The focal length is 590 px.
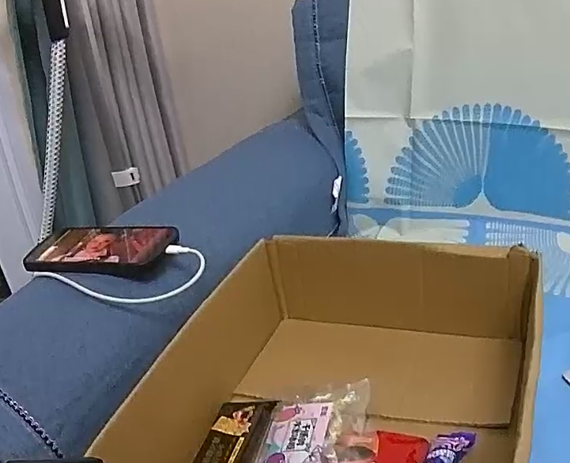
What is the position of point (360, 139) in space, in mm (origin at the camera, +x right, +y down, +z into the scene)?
(107, -136, 861)

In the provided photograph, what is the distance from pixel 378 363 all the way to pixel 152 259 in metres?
0.24

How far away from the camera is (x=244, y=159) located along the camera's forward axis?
821 mm

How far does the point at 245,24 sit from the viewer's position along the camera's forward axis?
1134 millimetres

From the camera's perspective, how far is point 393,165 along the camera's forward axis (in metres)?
0.86

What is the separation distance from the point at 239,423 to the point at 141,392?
10.4cm

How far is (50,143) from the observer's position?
0.92 metres

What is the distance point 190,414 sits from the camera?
1.605 ft

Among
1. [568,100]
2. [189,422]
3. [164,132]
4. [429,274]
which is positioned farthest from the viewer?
[164,132]

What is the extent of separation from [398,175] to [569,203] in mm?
250

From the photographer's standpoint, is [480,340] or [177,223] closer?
[480,340]

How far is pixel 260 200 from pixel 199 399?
296mm

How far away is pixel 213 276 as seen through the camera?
0.60 meters

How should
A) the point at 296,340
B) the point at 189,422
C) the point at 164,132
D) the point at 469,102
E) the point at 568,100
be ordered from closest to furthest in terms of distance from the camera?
the point at 189,422
the point at 296,340
the point at 568,100
the point at 469,102
the point at 164,132

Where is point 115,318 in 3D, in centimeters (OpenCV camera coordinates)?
(-15.1, 7.1, 50.8)

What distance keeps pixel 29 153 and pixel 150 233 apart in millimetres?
762

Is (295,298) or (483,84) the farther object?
(483,84)

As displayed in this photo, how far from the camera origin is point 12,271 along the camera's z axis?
124.8cm

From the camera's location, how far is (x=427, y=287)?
0.58 metres

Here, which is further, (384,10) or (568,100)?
(384,10)

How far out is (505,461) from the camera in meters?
0.42

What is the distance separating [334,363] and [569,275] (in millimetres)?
342

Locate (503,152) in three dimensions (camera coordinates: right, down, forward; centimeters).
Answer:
(29.9, -11.9, 78.6)
